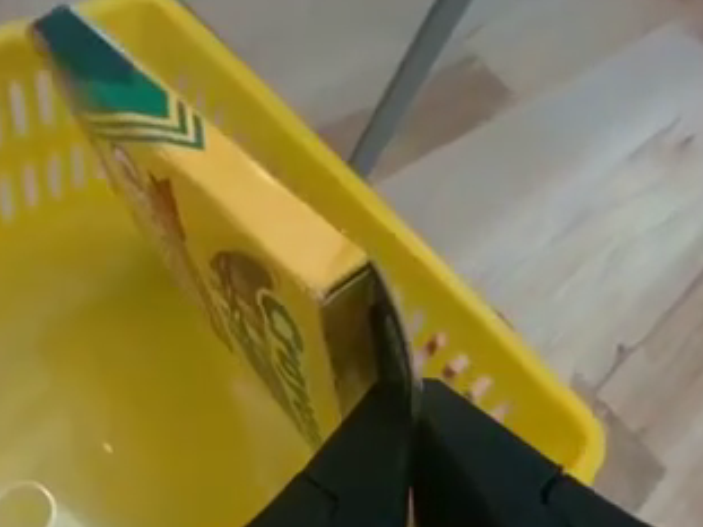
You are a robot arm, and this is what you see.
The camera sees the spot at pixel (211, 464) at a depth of 18 cm.
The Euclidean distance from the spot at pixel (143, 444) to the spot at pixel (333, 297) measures 10 cm.
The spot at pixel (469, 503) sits 7 cm from the camera.
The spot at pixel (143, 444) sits 18 cm from the camera.
